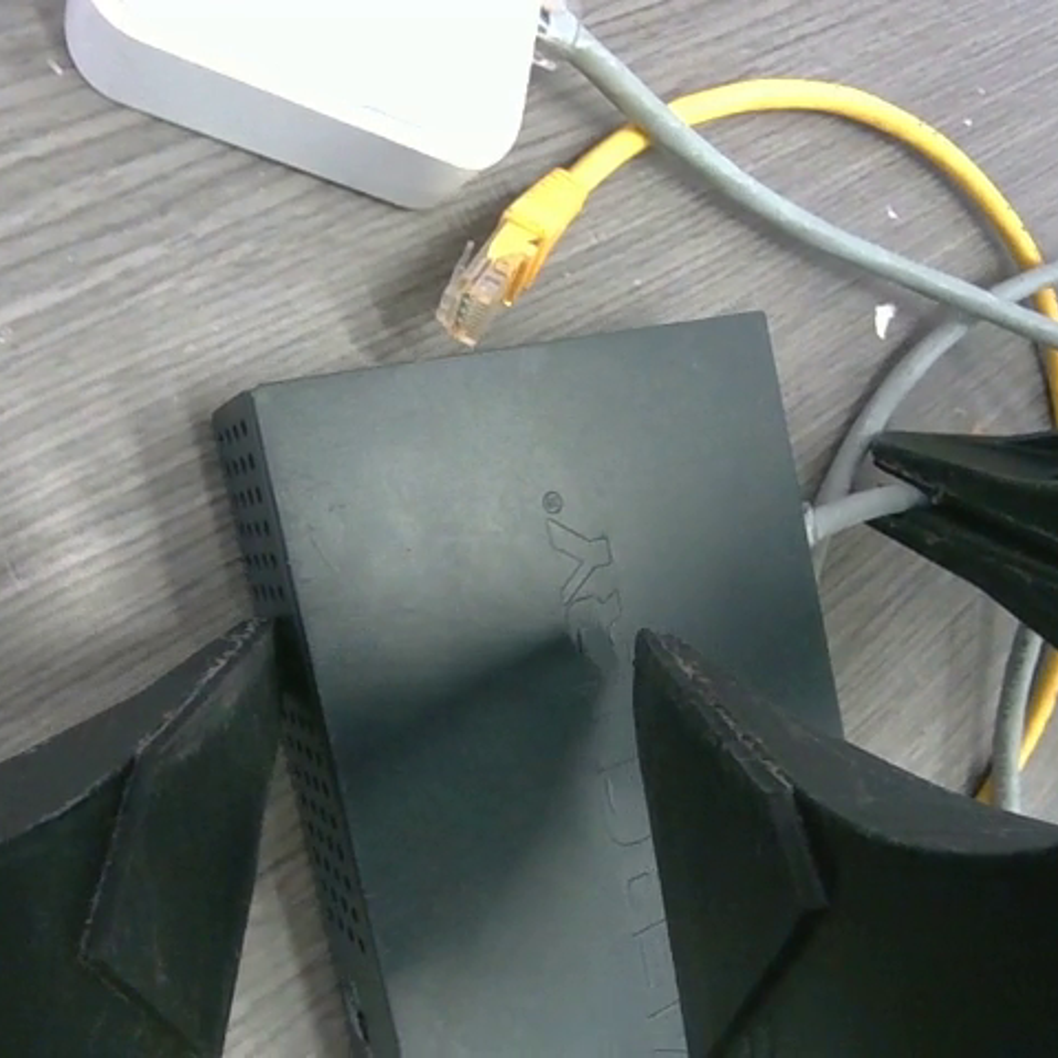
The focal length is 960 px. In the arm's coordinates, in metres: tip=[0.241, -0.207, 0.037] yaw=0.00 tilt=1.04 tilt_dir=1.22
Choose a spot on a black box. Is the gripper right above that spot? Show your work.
Black box: at (532, 508)
Where the gripper would land: (457, 648)
Gap right in the image ≈ 0.010 m
Gap up in the image ≈ 0.022 m
Image right, in the arm's axes = (cos(yaw), sin(yaw)) = (cos(0.00), sin(0.00)) = (1.000, 0.000)
Image up, in the arm's axes = (-sin(yaw), cos(yaw)) = (0.000, 1.000)
Move = gap right × image right + gap up × image up = 0.010 × (1.000, 0.000) + 0.022 × (0.000, 1.000) = (0.010, 0.022) m
Target = tip + move = (0.241, -0.207) + (0.010, 0.022) = (0.251, -0.185) m
Distance to move = √(0.010² + 0.022²) = 0.024 m
Lined up (within 0.02 m)? 0.024 ≥ 0.02, so no
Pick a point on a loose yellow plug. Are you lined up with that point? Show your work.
Loose yellow plug: at (499, 252)
Where the gripper would land: (457, 648)
Gap right in the image ≈ 0.011 m
Gap up in the image ≈ 0.067 m
Image right, in the arm's axes = (cos(yaw), sin(yaw)) = (cos(0.00), sin(0.00)) = (1.000, 0.000)
Image up, in the arm's axes = (-sin(yaw), cos(yaw)) = (0.000, 1.000)
Move = gap right × image right + gap up × image up = 0.011 × (1.000, 0.000) + 0.067 × (0.000, 1.000) = (0.011, 0.067) m
Target = tip + move = (0.241, -0.207) + (0.011, 0.067) = (0.252, -0.140) m
Distance to move = √(0.011² + 0.067²) = 0.068 m
Lined up (within 0.02 m)? 0.068 ≥ 0.02, so no
